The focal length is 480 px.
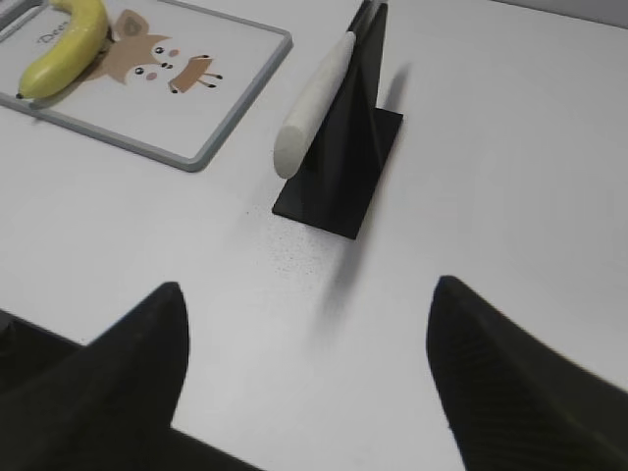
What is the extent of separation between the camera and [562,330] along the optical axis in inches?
14.43

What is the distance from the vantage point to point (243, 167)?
45.7cm

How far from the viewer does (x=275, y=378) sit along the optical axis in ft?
1.137

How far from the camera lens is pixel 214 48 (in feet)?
1.780

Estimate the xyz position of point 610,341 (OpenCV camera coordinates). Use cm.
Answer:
(21.9, 9.3, 36.1)

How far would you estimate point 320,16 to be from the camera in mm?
583

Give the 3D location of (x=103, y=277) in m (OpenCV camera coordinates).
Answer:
(-0.171, 0.048, 0.391)

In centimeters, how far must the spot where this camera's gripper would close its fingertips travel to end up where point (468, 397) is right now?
4.1

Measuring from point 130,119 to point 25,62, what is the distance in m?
0.162

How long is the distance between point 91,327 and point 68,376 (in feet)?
1.058

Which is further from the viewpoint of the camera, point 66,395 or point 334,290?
point 334,290

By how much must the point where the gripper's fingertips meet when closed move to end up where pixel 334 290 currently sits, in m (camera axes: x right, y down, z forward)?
(0.016, 0.033, 0.263)

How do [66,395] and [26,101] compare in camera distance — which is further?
[26,101]

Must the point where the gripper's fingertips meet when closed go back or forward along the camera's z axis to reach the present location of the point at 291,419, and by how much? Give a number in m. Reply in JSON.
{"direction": "forward", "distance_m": 0.211}

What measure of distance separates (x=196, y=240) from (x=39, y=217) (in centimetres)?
14.1

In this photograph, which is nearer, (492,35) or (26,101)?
(26,101)

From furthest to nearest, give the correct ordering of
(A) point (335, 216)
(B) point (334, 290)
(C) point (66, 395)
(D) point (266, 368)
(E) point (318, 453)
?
(A) point (335, 216) > (B) point (334, 290) > (D) point (266, 368) > (E) point (318, 453) > (C) point (66, 395)

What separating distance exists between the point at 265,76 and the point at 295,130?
0.270 meters

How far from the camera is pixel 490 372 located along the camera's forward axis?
88 mm

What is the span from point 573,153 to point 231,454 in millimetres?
398

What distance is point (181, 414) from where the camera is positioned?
1.095ft

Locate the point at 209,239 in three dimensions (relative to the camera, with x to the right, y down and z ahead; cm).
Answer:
(-9.1, 1.9, 41.1)

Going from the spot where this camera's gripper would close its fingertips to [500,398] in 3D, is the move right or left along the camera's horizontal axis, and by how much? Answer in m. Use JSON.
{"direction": "right", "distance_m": 0.033}

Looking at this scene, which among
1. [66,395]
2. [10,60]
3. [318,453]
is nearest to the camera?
[66,395]

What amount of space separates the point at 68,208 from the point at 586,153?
48.0cm

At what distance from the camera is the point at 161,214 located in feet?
1.395

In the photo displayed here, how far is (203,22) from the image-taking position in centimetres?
56.9
